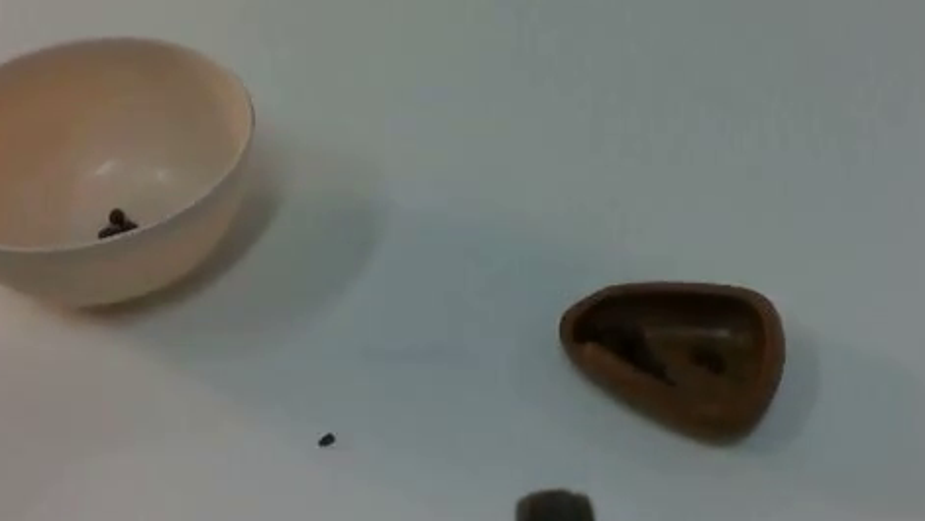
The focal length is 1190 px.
breadth of the cup: 3.5 inches
estimated depth of the cup: 20.6 inches
